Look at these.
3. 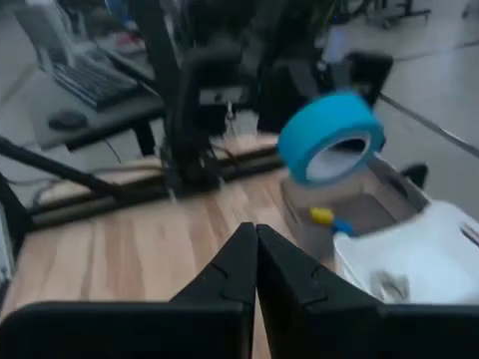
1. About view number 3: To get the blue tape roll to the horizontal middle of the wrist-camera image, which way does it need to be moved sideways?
left
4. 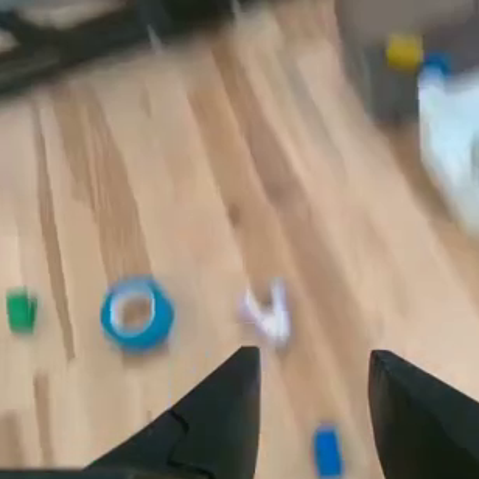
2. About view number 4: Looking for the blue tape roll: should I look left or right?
left
